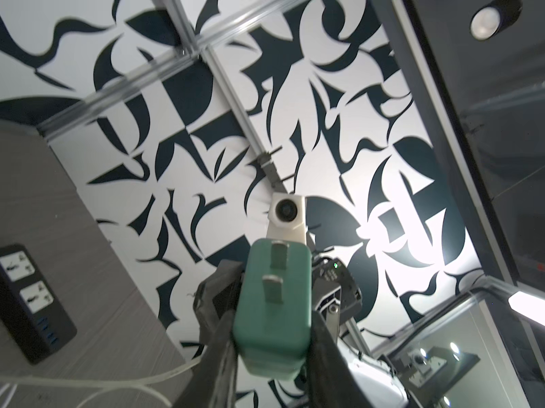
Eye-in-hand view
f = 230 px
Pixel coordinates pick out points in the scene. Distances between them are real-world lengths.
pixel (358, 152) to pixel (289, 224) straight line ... 574 mm
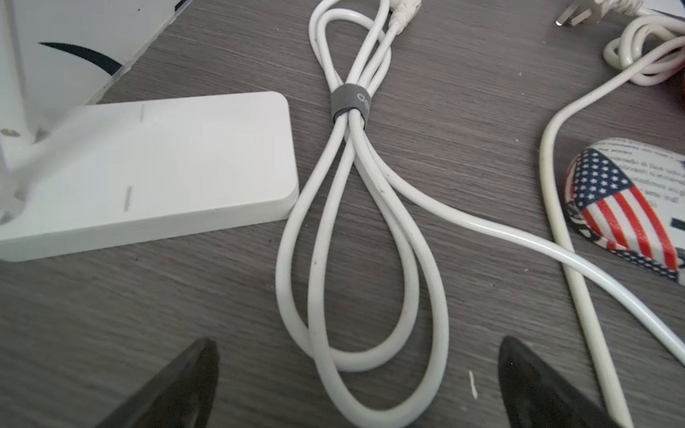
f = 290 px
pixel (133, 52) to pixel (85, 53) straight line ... 38 mm
